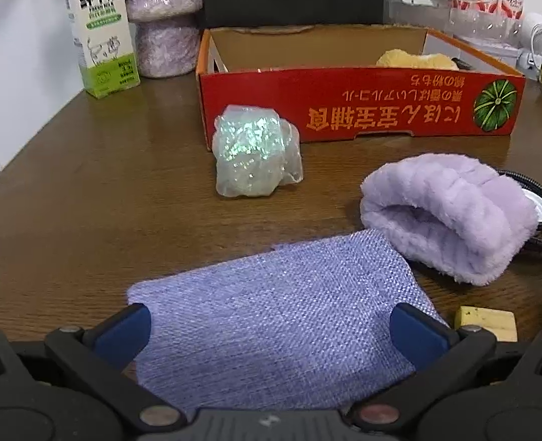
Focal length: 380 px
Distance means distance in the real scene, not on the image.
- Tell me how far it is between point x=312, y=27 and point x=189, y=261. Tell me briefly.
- My estimate is 38.8 centimeters.
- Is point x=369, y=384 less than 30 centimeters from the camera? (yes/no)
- Yes.
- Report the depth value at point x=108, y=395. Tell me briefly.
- Around 6.4 centimeters.
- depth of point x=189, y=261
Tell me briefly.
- Depth: 21.7 centimeters.
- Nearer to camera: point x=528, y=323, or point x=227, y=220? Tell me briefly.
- Point x=528, y=323 is closest.
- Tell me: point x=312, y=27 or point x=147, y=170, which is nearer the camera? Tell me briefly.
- Point x=147, y=170 sits closer.
